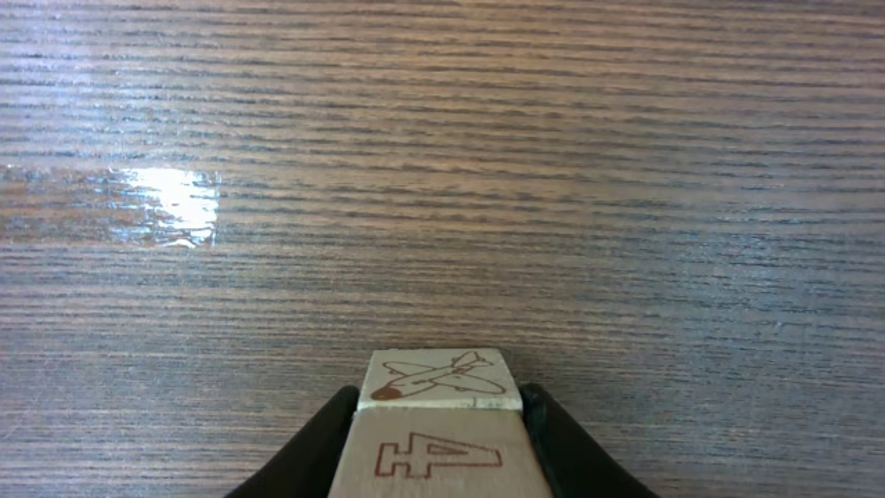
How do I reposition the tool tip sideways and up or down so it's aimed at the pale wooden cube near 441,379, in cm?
right: 0.1 cm; up: 0.7 cm
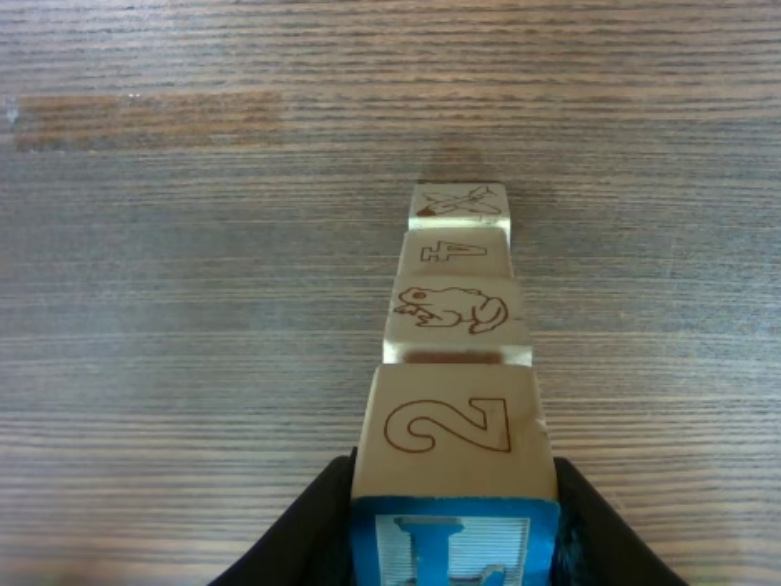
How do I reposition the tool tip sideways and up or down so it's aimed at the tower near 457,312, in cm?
right: 0.1 cm; up: 1.9 cm
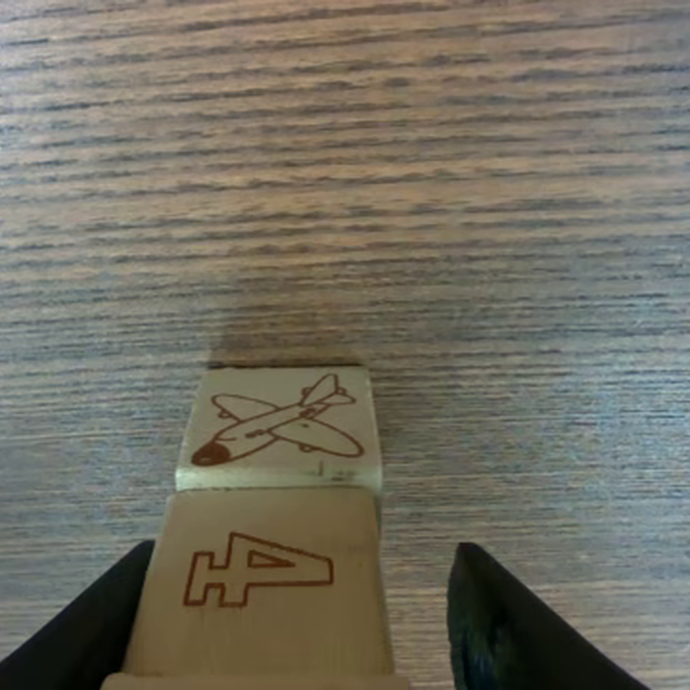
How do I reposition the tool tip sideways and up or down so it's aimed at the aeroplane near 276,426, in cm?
left: 0.5 cm; up: 1.9 cm
